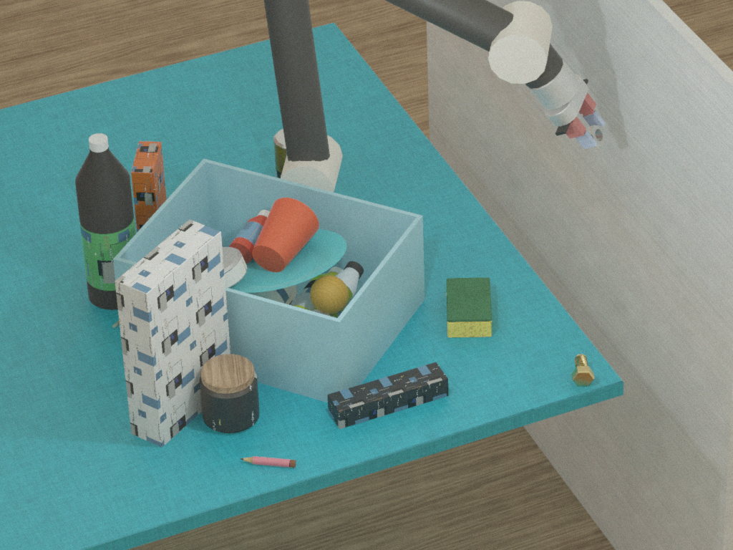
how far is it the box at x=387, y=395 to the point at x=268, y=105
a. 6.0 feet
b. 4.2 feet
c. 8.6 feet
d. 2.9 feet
d.
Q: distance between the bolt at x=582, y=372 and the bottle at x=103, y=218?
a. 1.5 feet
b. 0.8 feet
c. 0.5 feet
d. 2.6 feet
d.
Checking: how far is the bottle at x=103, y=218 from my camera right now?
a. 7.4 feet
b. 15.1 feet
b.
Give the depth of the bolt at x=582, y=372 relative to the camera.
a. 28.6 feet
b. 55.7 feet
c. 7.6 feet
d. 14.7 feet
d.
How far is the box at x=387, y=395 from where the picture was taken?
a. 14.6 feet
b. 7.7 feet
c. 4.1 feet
a.
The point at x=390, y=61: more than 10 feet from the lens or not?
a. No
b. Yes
b.
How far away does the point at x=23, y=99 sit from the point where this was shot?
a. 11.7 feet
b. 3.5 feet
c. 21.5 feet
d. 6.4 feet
c.
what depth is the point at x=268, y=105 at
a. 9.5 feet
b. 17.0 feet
b.
